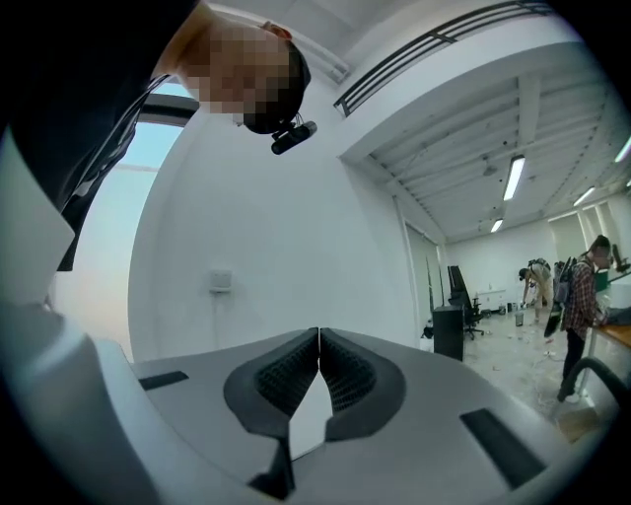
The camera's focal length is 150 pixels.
distance from camera to the spot at pixel (217, 312)	19.7 inches
the spot at pixel (424, 246) depth estimate	122.5 inches
the spot at pixel (266, 268) distance to camera	26.1 inches
the spot at pixel (317, 158) → the spot at pixel (392, 329) length	64.0 inches
nearer the camera, the spot at pixel (317, 158) or the spot at pixel (213, 178)	the spot at pixel (213, 178)
distance from camera to the spot at pixel (350, 195)	47.3 inches
lens-to-spot at pixel (392, 329) distance	48.0 inches
distance from the spot at pixel (350, 195) to the spot at pixel (424, 246)	116.3 inches
